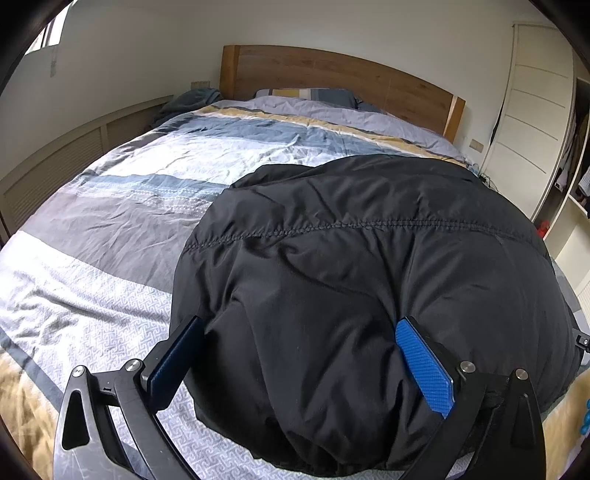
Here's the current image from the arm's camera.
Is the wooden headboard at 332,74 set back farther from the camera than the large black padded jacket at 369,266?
Yes.
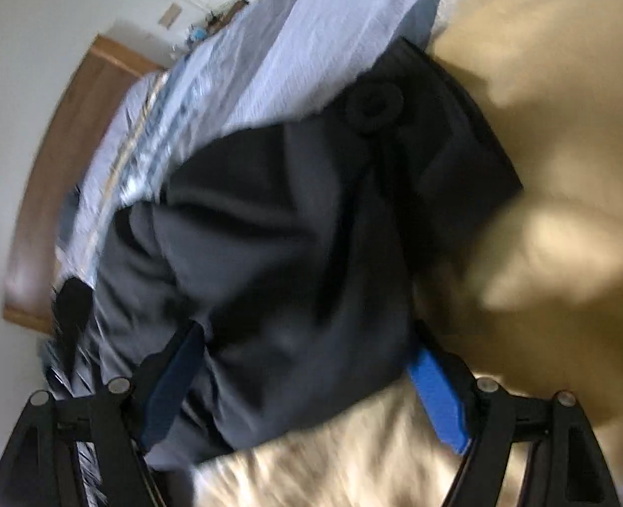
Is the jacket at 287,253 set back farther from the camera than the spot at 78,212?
No.
